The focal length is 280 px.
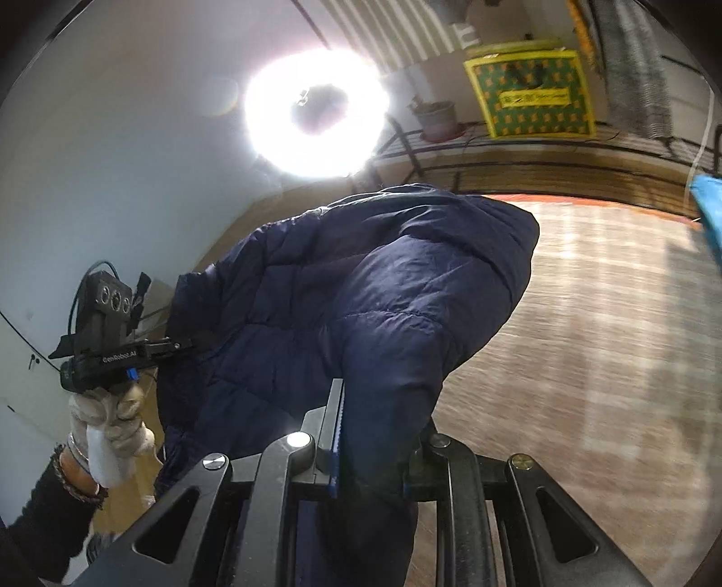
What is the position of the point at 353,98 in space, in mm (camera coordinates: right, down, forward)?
(-17, -503, 514)

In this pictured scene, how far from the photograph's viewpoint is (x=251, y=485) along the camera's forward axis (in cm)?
6.4

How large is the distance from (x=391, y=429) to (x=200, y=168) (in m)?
2.790

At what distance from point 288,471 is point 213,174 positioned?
2808 mm

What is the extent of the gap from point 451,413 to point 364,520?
0.141 m

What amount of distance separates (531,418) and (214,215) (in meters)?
2.791

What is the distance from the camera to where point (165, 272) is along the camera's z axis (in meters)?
2.061

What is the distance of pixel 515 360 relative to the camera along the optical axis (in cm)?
20.4

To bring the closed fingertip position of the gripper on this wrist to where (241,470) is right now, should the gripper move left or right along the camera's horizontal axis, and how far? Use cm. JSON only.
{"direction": "left", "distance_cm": 3.6}

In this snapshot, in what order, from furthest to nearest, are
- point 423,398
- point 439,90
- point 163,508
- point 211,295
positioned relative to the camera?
point 439,90
point 211,295
point 423,398
point 163,508

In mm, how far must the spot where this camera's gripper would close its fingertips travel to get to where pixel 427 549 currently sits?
140

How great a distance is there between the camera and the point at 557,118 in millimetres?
510

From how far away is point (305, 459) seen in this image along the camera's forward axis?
0.248 feet

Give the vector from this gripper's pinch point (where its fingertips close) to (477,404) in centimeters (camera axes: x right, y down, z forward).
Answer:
(9.1, 3.5, 7.0)

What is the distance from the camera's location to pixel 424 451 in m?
0.081

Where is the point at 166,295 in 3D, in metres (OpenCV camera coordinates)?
(-1.764, -0.158, 2.108)

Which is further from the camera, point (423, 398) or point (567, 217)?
point (567, 217)

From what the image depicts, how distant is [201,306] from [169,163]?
99.60 inches

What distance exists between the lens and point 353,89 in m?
0.497

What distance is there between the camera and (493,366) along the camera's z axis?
0.692 feet

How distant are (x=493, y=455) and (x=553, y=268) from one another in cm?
18.8

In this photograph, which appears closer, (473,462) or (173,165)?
(473,462)

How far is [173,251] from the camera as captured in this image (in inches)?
81.84

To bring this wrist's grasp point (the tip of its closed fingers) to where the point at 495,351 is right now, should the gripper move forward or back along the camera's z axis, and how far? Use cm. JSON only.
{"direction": "forward", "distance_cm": 8.9}

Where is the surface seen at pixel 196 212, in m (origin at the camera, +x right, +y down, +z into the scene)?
(-1.511, -0.924, 2.144)

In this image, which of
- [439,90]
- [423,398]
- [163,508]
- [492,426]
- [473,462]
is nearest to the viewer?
[163,508]

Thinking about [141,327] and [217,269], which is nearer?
[217,269]
